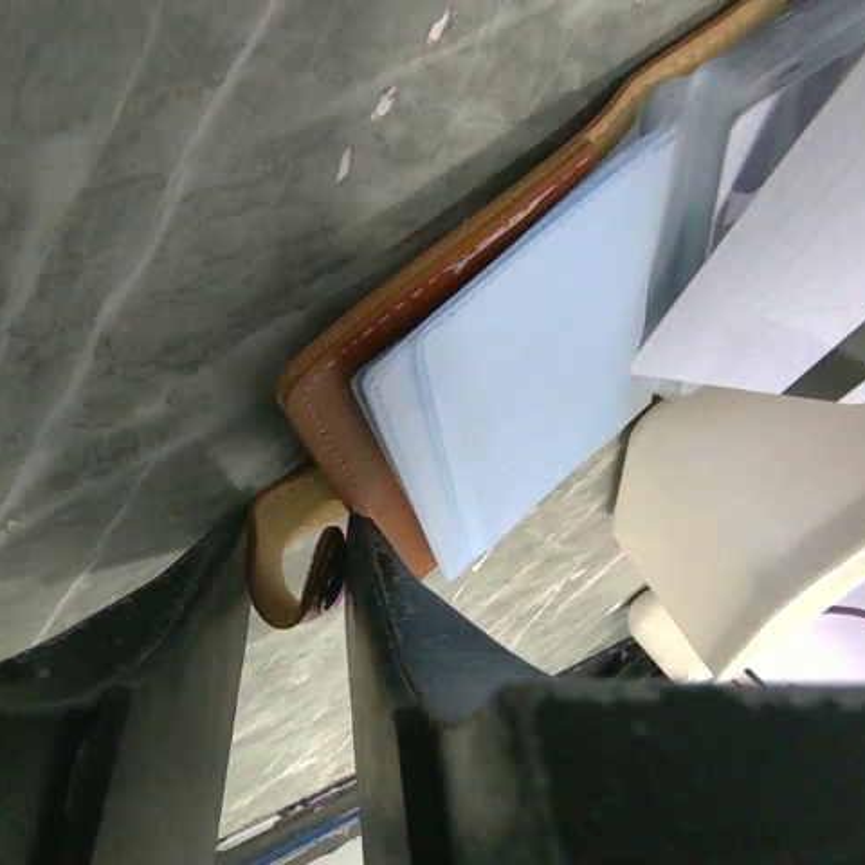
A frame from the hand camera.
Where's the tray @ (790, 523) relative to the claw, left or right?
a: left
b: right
b: right
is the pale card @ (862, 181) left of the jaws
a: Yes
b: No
b: No
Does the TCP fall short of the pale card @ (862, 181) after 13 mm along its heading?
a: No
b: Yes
b: Yes
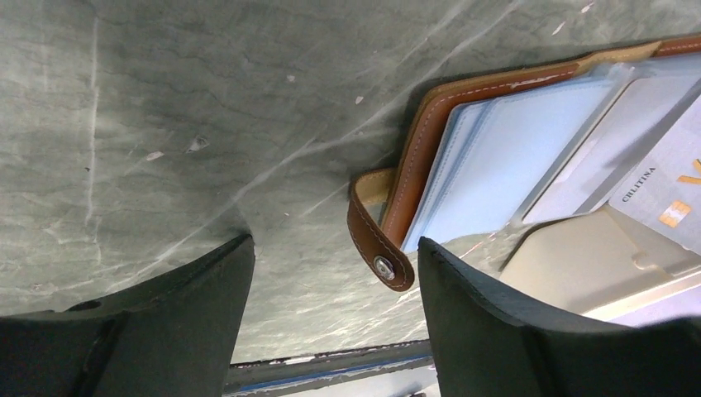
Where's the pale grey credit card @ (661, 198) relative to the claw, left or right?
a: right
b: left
a: right
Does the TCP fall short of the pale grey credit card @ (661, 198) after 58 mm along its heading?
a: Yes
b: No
b: No
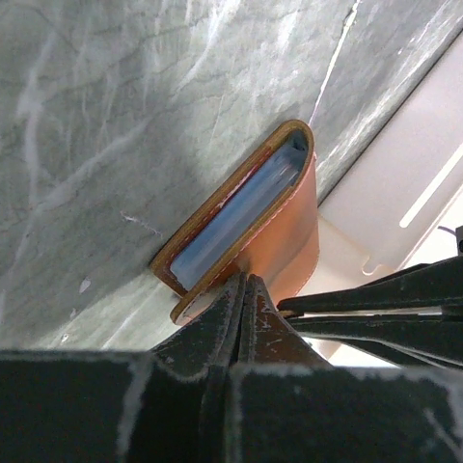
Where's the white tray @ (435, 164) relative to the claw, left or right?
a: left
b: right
b: right
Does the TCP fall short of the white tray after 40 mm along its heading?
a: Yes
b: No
a: Yes
